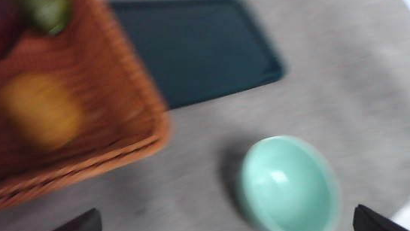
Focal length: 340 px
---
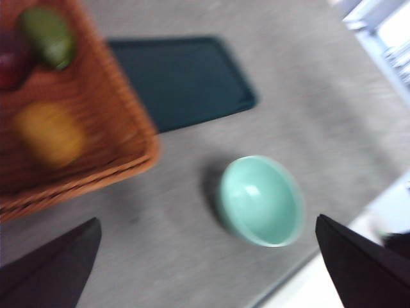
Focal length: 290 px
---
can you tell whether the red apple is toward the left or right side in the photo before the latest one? left
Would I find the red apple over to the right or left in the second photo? left
